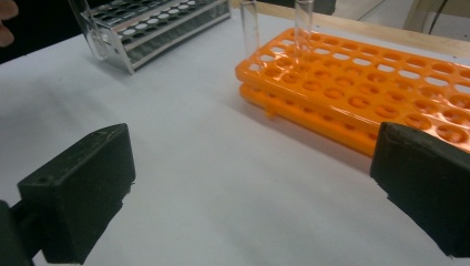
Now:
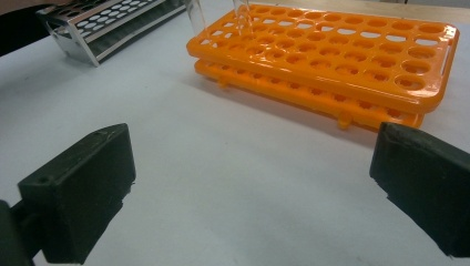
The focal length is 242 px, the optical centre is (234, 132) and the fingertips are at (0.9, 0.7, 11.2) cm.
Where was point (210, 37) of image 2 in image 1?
[260, 62]
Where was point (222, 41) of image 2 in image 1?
[273, 68]
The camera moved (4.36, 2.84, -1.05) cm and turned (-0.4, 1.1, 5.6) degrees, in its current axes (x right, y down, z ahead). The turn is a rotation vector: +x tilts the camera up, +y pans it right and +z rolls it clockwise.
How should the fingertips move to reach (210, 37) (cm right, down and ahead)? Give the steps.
Same point in image 1: (260, 62)
Lens distortion: small
Corrected for the turn = (260, 62) rotated by (0.4, -1.1, -5.6) degrees = (248, 58)
Disparity in x = 248 − 210 = 38 px
Pixels from centre = 248 − 234 = 14 px
Depth = (focal length × move right − pixels from centre × move ahead) / disparity = (242 × 4.36 − 14 × (-1.05)) / 38 = (1055.12 − (-14.7)) / 38 = 1069.82 / 38 = 28.2 cm
Right of the camera ≈ -2.9 cm
Down from the camera ≈ -11.2 cm
From the fingertips = (right, down, depth) − fingertips = (-2.9, -11.2, 28.2) − (0.9, 0.7, 11.2) = (-3.8, -11.9, 17.0) cm
Between the fingers? no
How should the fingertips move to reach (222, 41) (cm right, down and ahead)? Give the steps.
Same point in image 1: (273, 68)
Lens distortion: small
Corrected for the turn = (273, 68) rotated by (0.4, -1.1, -5.6) degrees = (262, 63)
Disparity in x = 262 − 222 = 40 px
Pixels from centre = 262 − 234 = 28 px
Depth = (focal length × move right − pixels from centre × move ahead) / disparity = (242 × 4.36 − 28 × (-1.05)) / 40 = (1055.12 − (-29.4)) / 40 = 1084.52 / 40 = 27.1 cm
Right of the camera = (x − centre x) × depth / focal length = (222 − 234) × 27.1 / 242 = -1.3 cm
Down from the camera = (y − centre y) × depth / focal length = (41 − 132) × 27.1 / 242 = -10.2 cm
From the fingertips = (right, down, depth) − fingertips = (-1.3, -10.2, 27.1) − (0.9, 0.7, 11.2) = (-2.2, -10.9, 15.9) cm
Between the fingers? no
